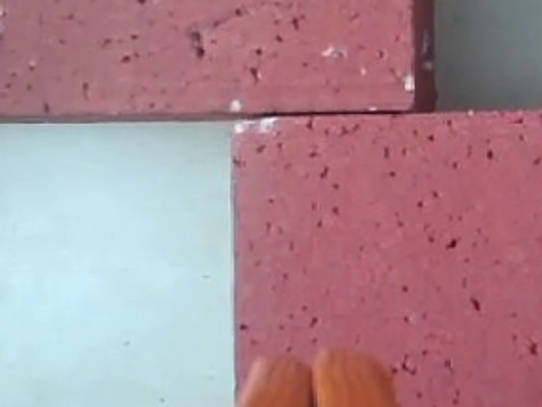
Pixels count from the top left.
Could you figure out which of the spot at pixel (x=508, y=78) and the spot at pixel (x=480, y=246) is farther away?
A: the spot at pixel (x=508, y=78) B: the spot at pixel (x=480, y=246)
A: the spot at pixel (x=508, y=78)
What's the camera's distance to the spot at pixel (x=253, y=194)?
A: 0.22 m B: 0.08 m C: 0.13 m
A: 0.22 m
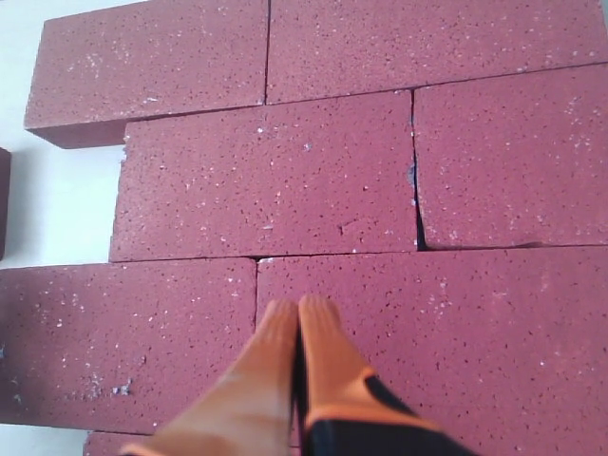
Could you figure out which of the spot at pixel (x=347, y=429) and the spot at pixel (x=296, y=104) is farther away?
A: the spot at pixel (x=347, y=429) B: the spot at pixel (x=296, y=104)
B: the spot at pixel (x=296, y=104)
What's the camera's distance to the spot at pixel (x=137, y=143)?
A: 0.19 m B: 0.39 m
B: 0.39 m
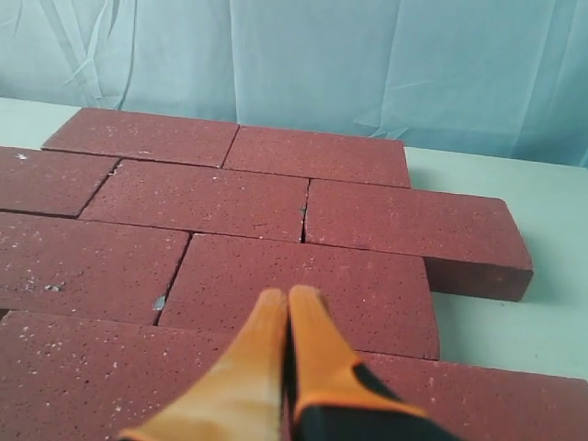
Could you figure out which of the spot at pixel (x=283, y=302) and the spot at pixel (x=161, y=362) is farther away?
A: the spot at pixel (x=161, y=362) B: the spot at pixel (x=283, y=302)
A: the spot at pixel (x=161, y=362)
What's the camera's distance to the spot at pixel (x=73, y=255)?
A: 0.79 m B: 0.14 m C: 0.44 m D: 0.25 m
C: 0.44 m
